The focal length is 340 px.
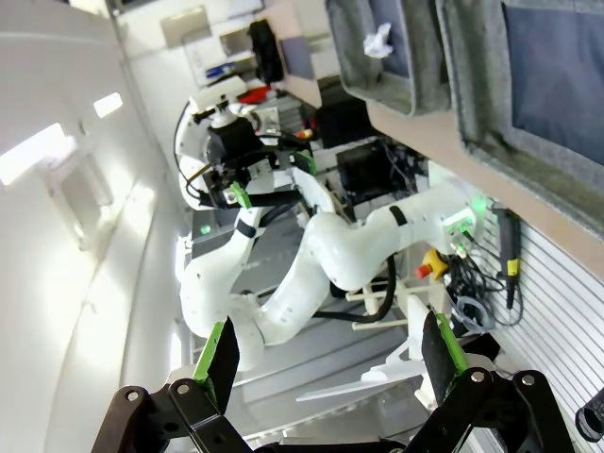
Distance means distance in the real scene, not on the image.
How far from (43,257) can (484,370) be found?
230.7cm

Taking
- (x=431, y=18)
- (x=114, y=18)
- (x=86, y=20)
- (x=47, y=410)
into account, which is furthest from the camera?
(x=114, y=18)

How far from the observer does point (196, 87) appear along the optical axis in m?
4.750

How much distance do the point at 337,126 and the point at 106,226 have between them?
7.146ft

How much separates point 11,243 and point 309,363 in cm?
313.8

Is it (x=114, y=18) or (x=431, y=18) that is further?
(x=114, y=18)

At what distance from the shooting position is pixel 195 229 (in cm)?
510.3

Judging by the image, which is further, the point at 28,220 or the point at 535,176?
the point at 28,220

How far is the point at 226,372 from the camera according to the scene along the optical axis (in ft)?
0.396

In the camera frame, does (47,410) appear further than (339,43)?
Yes

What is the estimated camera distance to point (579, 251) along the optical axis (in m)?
0.329

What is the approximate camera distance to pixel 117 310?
7.834ft

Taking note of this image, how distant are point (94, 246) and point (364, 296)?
2081 mm

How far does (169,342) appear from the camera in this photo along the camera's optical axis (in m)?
3.113

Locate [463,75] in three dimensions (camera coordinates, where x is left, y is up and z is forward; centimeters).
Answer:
(-19.8, 19.2, 35.5)

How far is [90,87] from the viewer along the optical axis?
3.069m

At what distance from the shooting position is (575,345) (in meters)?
0.510

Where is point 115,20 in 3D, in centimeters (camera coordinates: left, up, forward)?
(278.8, 326.9, 400.6)

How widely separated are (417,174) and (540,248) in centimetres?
203.3

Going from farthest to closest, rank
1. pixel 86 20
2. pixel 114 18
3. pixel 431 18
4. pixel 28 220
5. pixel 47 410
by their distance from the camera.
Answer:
pixel 114 18 → pixel 86 20 → pixel 28 220 → pixel 47 410 → pixel 431 18

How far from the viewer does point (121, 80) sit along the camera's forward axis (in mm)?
4122

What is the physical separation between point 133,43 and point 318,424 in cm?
561.8

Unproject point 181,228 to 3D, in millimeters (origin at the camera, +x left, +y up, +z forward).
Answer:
(1731, 99, 4920)
